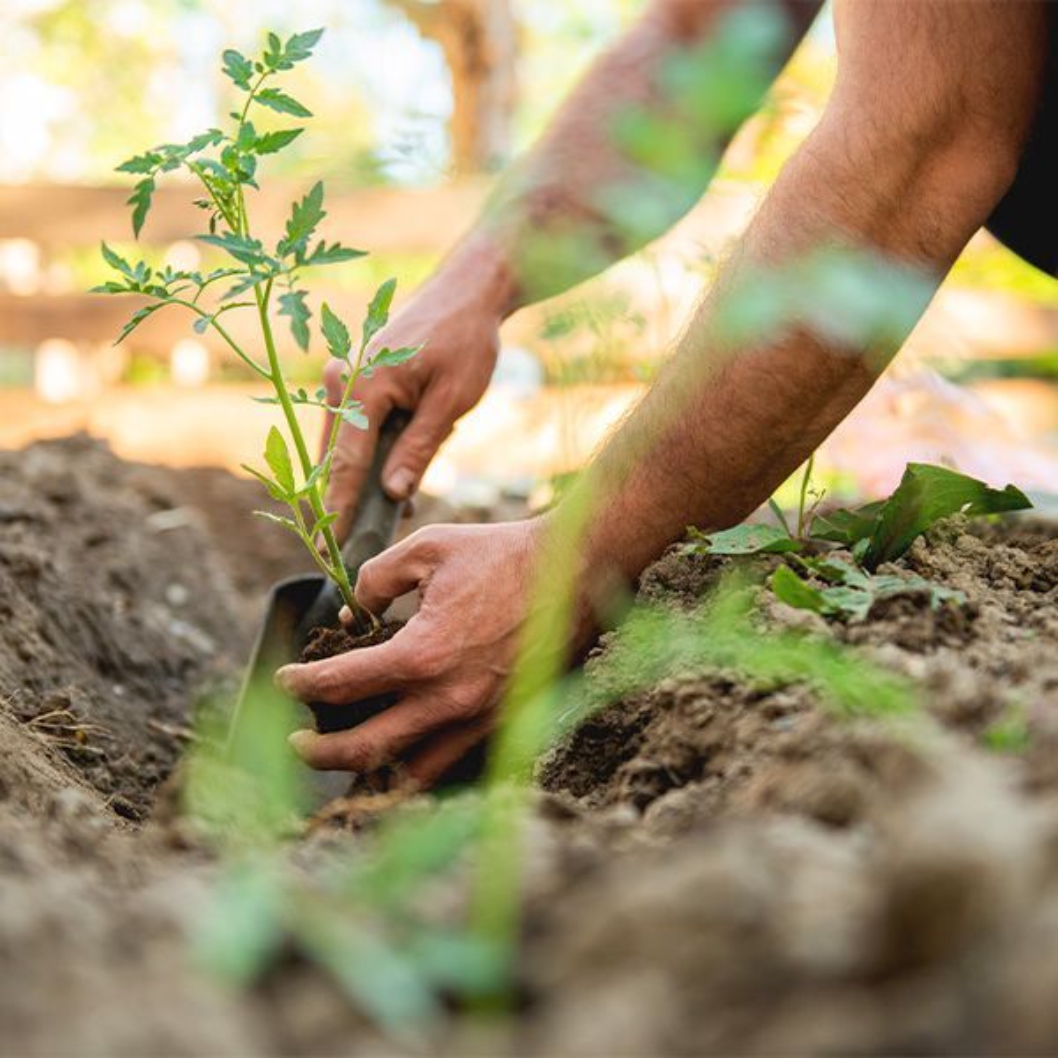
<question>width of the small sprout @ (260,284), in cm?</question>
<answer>That'd be about 12.7cm.</answer>
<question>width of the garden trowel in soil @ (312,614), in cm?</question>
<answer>That'd be about 8.4cm.</answer>
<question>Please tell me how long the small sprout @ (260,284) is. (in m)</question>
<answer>It measures roughly 0.262m.</answer>
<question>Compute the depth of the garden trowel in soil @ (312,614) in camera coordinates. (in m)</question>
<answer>I'd estimate 1.132m.</answer>
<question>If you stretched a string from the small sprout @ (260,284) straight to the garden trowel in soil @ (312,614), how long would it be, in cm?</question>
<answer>About 21.4cm apart.</answer>
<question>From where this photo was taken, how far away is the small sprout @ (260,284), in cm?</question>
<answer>Close to 99.6cm.</answer>
